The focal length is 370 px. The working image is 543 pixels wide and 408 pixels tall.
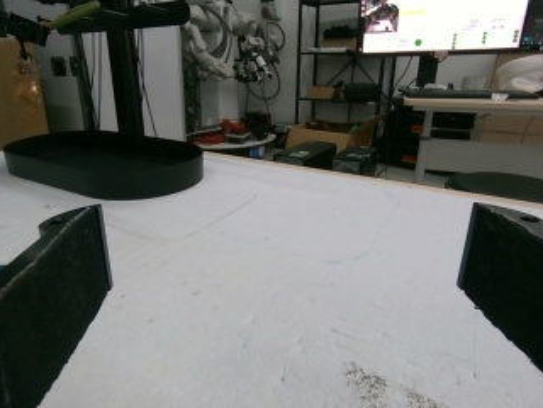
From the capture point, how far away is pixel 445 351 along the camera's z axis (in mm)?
187

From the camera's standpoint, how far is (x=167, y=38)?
2.067 m

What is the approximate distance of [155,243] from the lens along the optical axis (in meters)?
0.283

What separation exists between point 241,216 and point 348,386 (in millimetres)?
195

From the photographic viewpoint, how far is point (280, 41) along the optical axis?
10.422 ft

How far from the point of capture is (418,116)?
2.679 m

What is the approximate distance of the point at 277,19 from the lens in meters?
3.082

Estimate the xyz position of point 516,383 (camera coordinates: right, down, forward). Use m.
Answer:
(0.108, 0.080, 0.171)

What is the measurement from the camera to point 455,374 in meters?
0.173

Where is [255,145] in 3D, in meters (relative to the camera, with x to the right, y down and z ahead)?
(-0.137, -0.477, 3.010)

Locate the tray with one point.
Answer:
(106, 167)

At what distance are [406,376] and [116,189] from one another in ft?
1.007

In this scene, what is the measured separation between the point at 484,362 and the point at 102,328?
0.628 feet

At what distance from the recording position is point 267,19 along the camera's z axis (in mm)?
3093

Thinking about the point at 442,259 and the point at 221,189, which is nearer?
the point at 442,259

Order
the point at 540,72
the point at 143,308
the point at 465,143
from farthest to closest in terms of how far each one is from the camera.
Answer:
the point at 465,143, the point at 540,72, the point at 143,308

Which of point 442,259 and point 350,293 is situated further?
point 442,259

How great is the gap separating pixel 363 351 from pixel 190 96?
298.4cm
